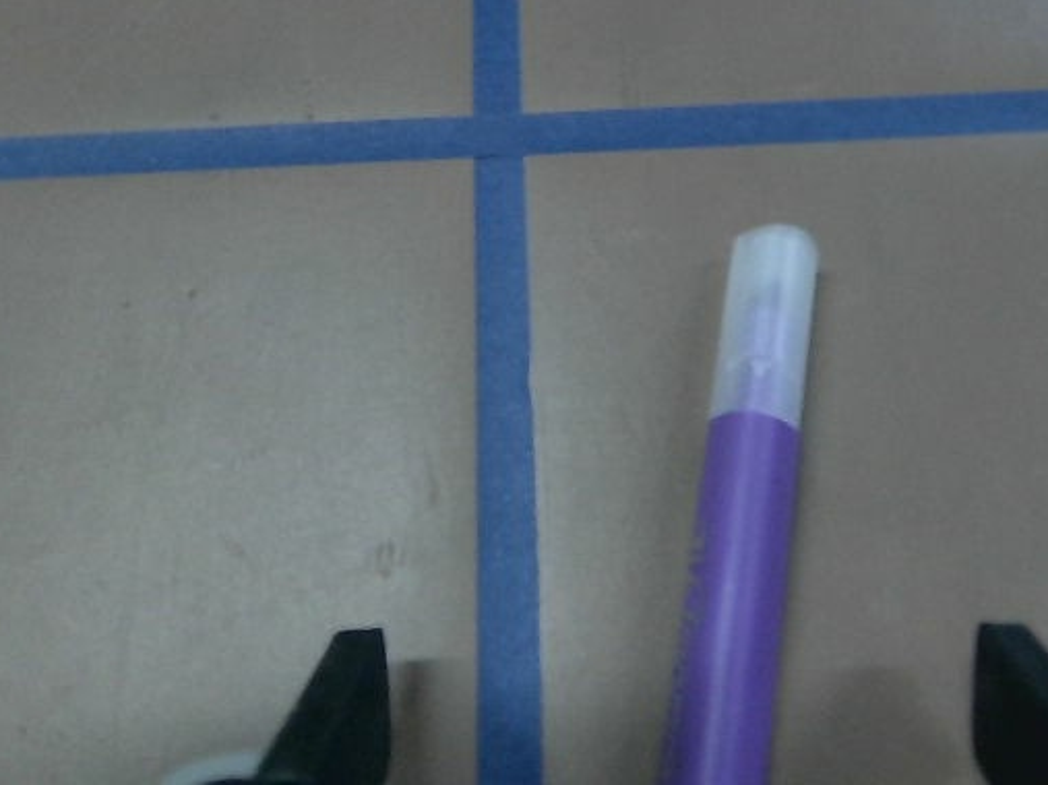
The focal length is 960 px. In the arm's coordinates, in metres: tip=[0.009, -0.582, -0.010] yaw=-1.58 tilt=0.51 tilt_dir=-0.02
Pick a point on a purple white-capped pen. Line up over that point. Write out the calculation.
Purple white-capped pen: at (751, 517)
Going straight down, the gripper lands at: (684, 636)
Gap right in the picture ≈ 0.010 m
Gap up in the picture ≈ 0.016 m
Picture right, in the arm's axes = (cos(yaw), sin(yaw)) = (cos(-1.58), sin(-1.58)) = (-0.009, -1.000)
Picture up, in the arm's axes = (-sin(yaw), cos(yaw)) = (1.000, -0.009)
Move = gap right * picture right + gap up * picture up = 0.010 * (-0.009, -1.000) + 0.016 * (1.000, -0.009) = (0.016, -0.010) m
New position = tip + move = (0.009, -0.582) + (0.016, -0.010) = (0.025, -0.592) m
Distance to move = sqrt(0.016^2 + (-0.010)^2) = 0.019 m
Lined up before moving (within 0.02 m)? 0.019 < 0.02, so yes
